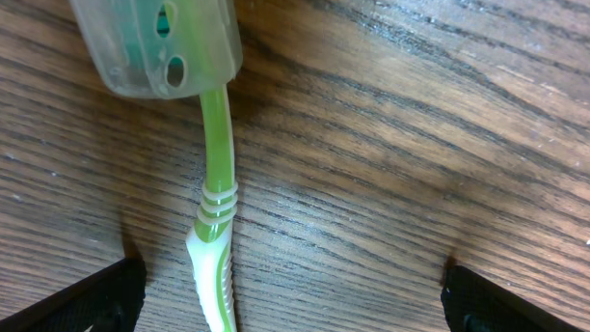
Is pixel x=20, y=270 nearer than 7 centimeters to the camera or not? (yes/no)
no
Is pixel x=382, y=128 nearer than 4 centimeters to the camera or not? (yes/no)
no
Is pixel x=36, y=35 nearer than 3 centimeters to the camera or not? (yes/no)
no
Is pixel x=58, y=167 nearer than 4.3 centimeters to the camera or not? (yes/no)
no
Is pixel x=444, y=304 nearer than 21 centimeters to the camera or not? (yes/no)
yes
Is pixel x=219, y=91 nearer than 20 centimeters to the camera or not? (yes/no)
yes
